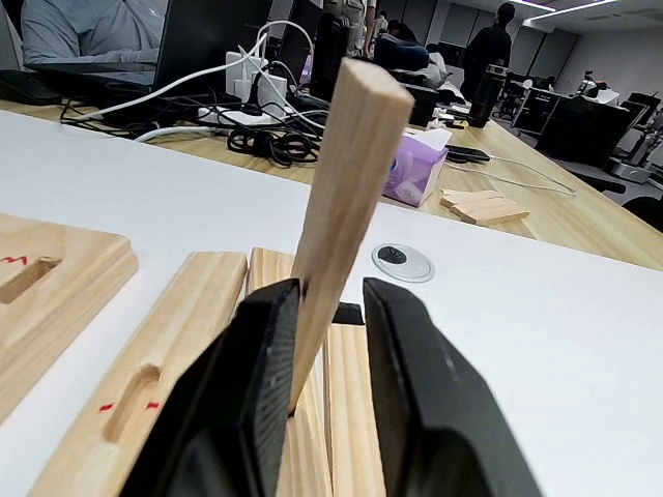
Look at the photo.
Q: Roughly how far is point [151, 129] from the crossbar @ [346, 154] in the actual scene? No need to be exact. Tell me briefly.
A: About 48 cm.
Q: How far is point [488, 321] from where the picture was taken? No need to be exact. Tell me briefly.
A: Point [488, 321] sits about 24 cm away.
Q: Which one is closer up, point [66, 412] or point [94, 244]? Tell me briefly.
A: I'd say point [66, 412].
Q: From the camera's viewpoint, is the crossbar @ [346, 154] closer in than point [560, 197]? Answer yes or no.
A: yes
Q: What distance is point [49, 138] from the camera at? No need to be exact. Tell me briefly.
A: Depth: 35 cm.
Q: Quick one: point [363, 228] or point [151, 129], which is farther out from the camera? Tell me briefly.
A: That's point [151, 129].
